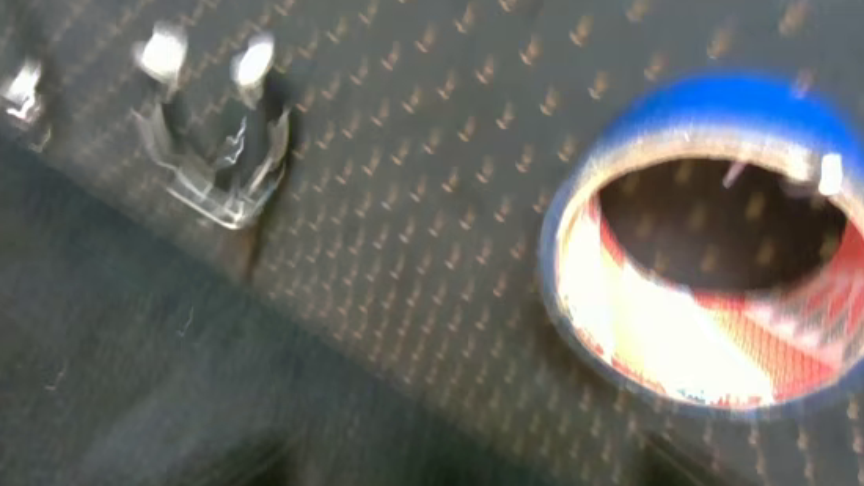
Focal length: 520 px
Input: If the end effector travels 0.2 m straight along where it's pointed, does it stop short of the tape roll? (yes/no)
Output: no
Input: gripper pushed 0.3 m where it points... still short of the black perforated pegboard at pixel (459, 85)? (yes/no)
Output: no
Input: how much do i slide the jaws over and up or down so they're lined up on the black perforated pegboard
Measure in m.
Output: 0.005 to the left, 0.046 up
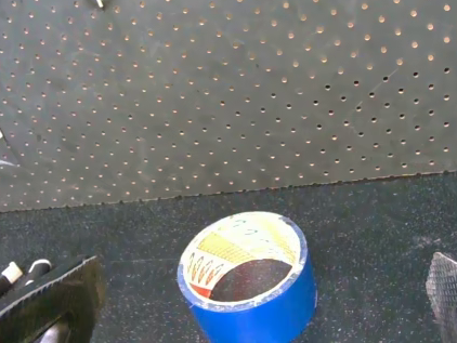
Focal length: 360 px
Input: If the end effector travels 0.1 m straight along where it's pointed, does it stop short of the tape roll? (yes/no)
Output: yes
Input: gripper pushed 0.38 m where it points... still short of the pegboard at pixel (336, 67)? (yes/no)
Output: no
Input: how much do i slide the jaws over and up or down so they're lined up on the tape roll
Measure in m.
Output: 0.020 to the left, 0.151 down
